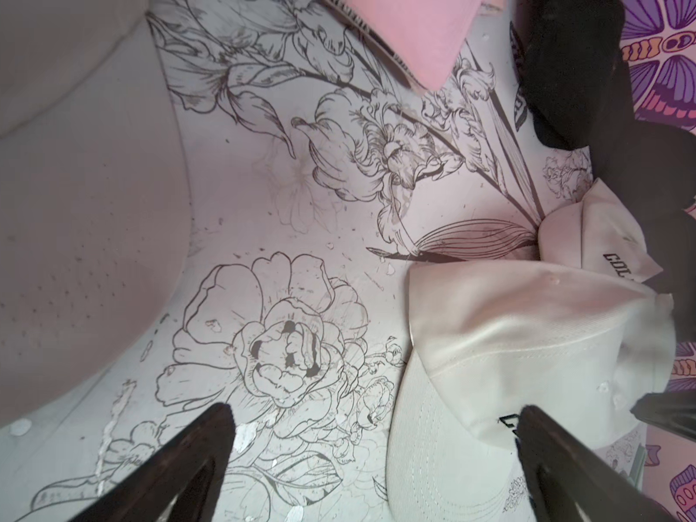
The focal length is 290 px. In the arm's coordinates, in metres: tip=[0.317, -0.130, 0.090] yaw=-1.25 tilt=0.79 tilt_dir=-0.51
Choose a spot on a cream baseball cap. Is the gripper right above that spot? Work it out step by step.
Cream baseball cap: at (557, 338)
Spot straight below the gripper: (288, 358)
Gap right in the image ≈ 0.124 m
Gap up in the image ≈ 0.008 m
Image right, in the arm's axes = (cos(yaw), sin(yaw)) = (cos(-1.25), sin(-1.25)) = (0.315, -0.949)
Image up, in the arm's axes = (-sin(yaw), cos(yaw)) = (0.949, 0.315)
Move = gap right · image right + gap up · image up = 0.124 · (0.315, -0.949) + 0.008 · (0.949, 0.315) = (0.047, -0.115) m
Target = tip + move = (0.317, -0.130) + (0.047, -0.115) = (0.364, -0.245) m
Distance to move = √(0.047² + (-0.115)²) = 0.124 m
Lined up (within 0.02 m)? 0.124 ≥ 0.02, so no
